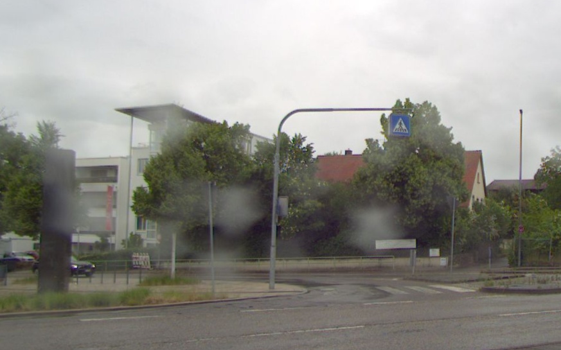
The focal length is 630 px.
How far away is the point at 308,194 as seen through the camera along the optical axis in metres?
50.2

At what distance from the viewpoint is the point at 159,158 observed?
93.3ft

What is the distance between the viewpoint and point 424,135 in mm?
42470

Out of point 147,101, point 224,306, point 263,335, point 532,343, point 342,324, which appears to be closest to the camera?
point 532,343

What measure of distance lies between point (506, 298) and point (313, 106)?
12000mm

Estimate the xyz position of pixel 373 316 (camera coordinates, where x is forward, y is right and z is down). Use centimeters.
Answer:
(1059, 159, 234)

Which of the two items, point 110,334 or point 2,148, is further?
point 2,148

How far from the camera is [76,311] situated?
1205 centimetres

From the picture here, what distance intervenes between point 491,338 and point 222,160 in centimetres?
4442

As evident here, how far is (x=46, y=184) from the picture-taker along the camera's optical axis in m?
23.3

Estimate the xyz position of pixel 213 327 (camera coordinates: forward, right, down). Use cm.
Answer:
(968, -101, 223)

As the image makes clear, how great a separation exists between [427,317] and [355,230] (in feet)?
118

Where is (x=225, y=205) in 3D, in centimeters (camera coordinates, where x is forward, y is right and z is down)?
(4979, -418, 232)

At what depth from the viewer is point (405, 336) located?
8443 millimetres

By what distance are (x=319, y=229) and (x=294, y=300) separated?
113ft

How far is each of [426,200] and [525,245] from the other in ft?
24.5

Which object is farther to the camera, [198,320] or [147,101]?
[147,101]

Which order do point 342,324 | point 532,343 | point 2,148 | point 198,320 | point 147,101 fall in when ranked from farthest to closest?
point 147,101 → point 2,148 → point 198,320 → point 342,324 → point 532,343

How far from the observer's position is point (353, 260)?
46.0m

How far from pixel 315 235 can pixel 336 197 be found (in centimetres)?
322

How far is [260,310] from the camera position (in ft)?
39.5

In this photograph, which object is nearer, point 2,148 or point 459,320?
point 459,320

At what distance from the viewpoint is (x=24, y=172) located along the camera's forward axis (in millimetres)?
32386
